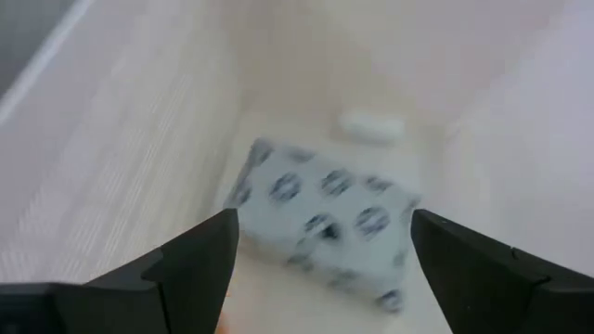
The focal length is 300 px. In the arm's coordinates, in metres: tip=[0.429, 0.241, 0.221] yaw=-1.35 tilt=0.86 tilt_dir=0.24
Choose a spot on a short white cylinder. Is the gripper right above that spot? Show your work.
Short white cylinder: at (370, 125)
Where the gripper would land: (316, 297)
Offset right in the image: about 0.071 m
Offset up in the image: about 0.187 m
Image right, in the arm's axes = (cos(yaw), sin(yaw)) = (cos(-1.35), sin(-1.35)) = (0.219, -0.976)
Image up, in the arm's axes = (-sin(yaw), cos(yaw)) = (0.976, 0.219)
Move = offset right * image right + offset up * image up = 0.071 * (0.219, -0.976) + 0.187 * (0.976, 0.219) = (0.198, -0.028) m
New position = tip + move = (0.429, 0.241) + (0.198, -0.028) = (0.627, 0.213) m
Distance to move = sqrt(0.198^2 + (-0.028)^2) = 0.200 m
Lined up (within 0.02 m)? 0.200 >= 0.02, so no
